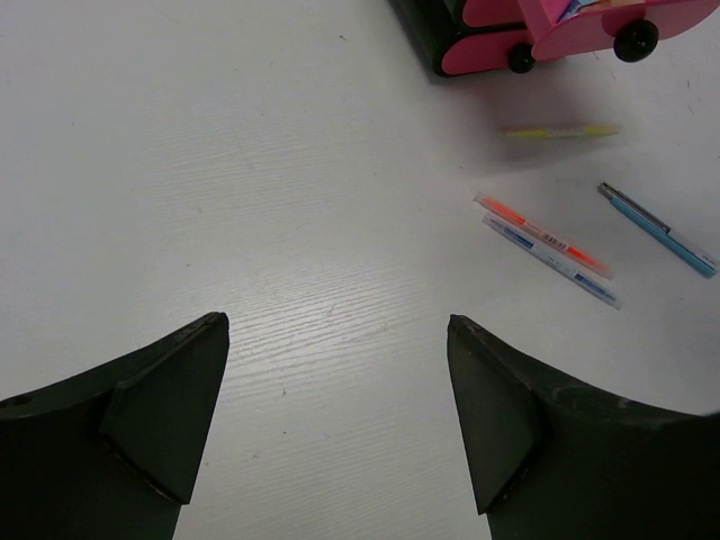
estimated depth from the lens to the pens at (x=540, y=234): 42.9 centimetres
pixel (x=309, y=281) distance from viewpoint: 37.9 centimetres
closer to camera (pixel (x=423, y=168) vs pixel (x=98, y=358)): Pixel (x=98, y=358)
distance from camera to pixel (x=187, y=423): 11.3 centimetres
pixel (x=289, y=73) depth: 45.9 centimetres
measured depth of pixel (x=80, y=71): 42.2 centimetres
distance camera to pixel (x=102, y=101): 41.4 centimetres
